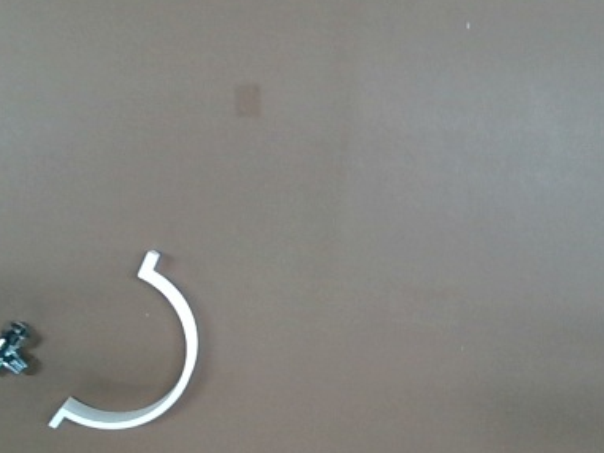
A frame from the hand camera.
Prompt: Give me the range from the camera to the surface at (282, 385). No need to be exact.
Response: Estimated at 59cm.

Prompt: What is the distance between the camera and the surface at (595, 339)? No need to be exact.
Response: It's 61cm away.

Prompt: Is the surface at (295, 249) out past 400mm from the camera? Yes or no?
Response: Yes

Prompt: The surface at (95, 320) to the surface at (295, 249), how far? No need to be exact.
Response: The distance is about 20cm.

